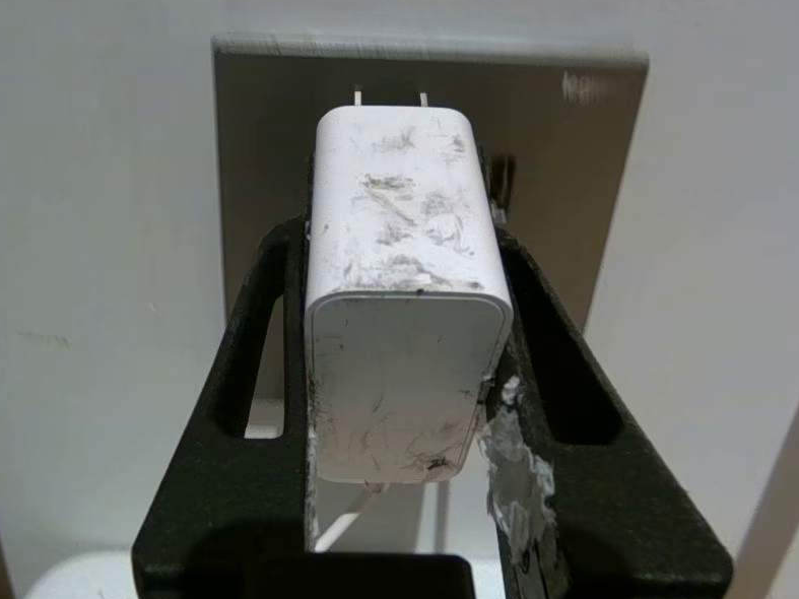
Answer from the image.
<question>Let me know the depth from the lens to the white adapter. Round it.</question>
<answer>4 in</answer>
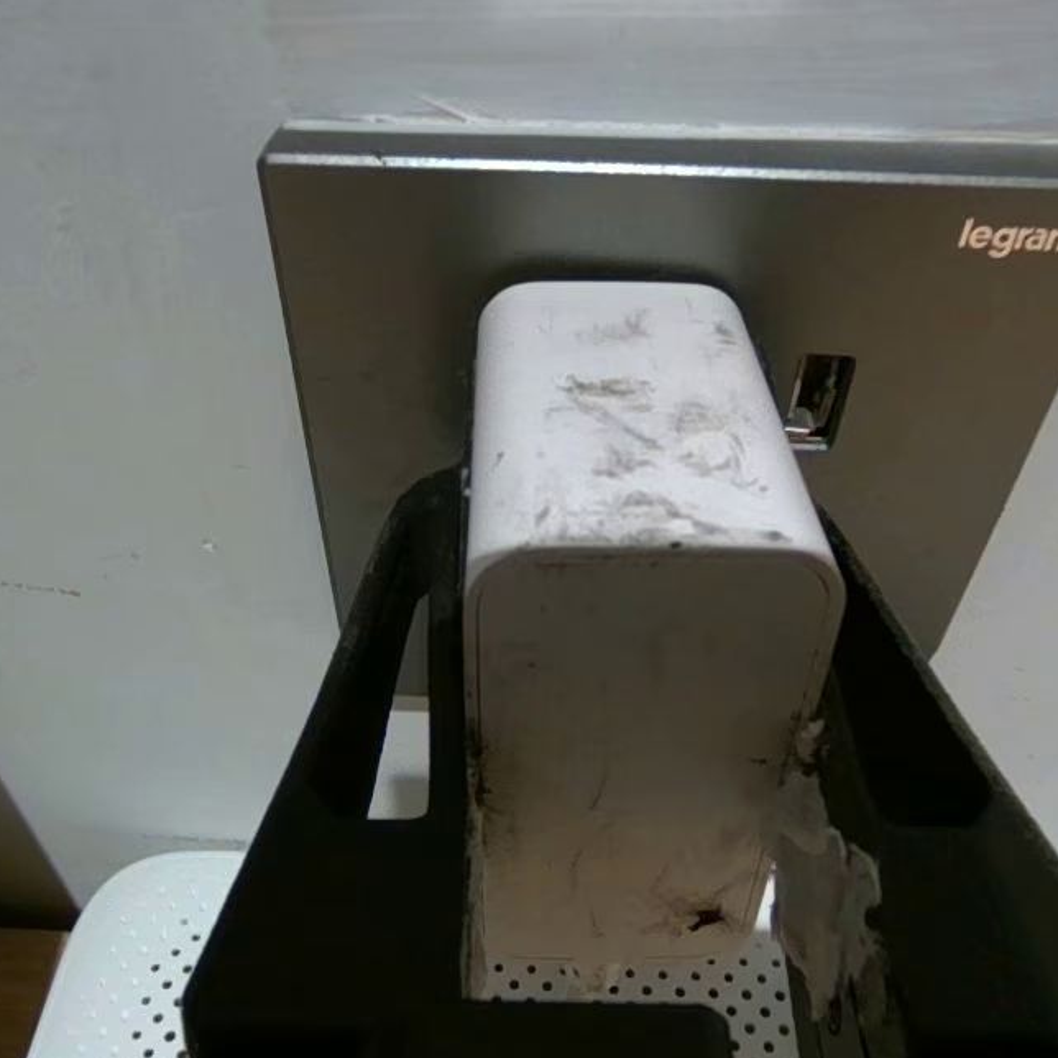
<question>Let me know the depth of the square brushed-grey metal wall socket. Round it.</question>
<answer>4 in</answer>
